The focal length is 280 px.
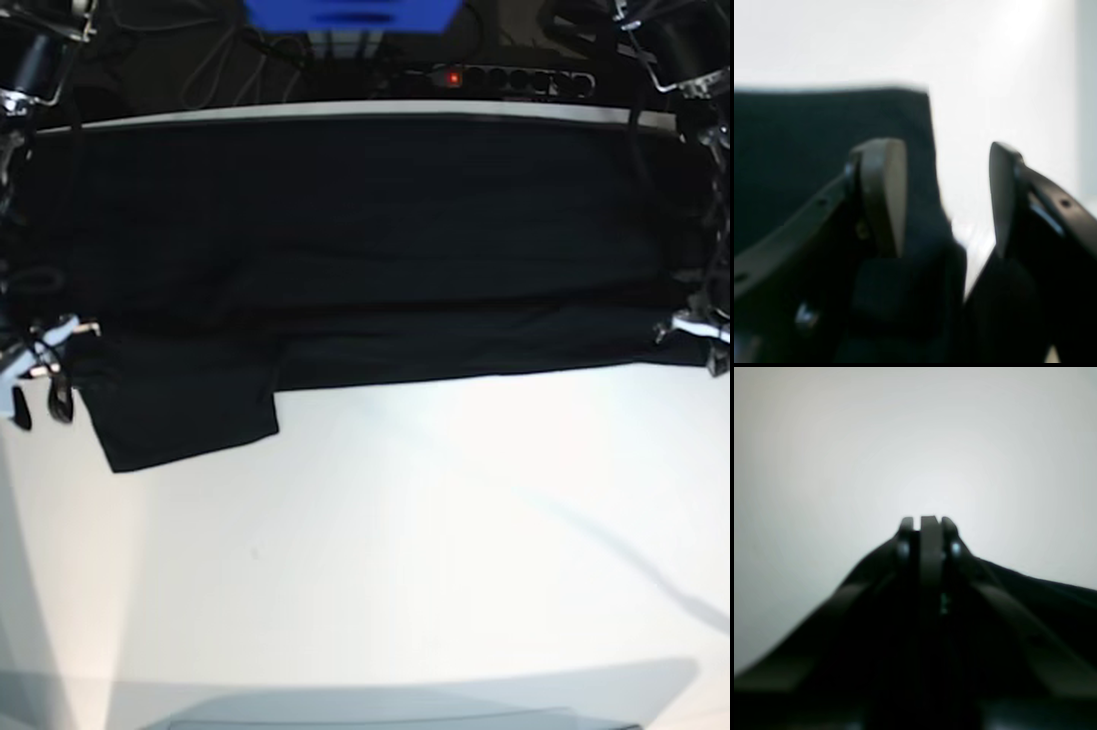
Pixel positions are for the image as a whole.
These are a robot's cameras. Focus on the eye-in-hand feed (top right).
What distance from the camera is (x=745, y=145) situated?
8.74 inches

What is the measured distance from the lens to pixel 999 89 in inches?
9.51

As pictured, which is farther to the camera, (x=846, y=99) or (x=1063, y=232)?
(x=846, y=99)

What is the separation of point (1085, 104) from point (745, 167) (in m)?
0.282

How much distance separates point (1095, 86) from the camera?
0.791 ft

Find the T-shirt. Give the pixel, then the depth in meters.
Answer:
[773,161], 0.218 meters

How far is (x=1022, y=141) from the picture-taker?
220 millimetres

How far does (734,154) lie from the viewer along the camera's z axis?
21.9 cm

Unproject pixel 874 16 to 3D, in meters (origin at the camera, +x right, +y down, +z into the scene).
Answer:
(-0.039, -0.163, 0.279)

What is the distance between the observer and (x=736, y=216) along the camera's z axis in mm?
204

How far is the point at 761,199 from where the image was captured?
208 millimetres

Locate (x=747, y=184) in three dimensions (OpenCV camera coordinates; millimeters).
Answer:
(-118, 2, 211)

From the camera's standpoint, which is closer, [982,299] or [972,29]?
[982,299]

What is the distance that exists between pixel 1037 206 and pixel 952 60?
0.214m

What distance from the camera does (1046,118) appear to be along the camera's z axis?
0.749ft

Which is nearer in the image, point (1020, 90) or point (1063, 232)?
point (1063, 232)

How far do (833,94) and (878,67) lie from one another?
48 mm

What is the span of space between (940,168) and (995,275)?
8.6cm
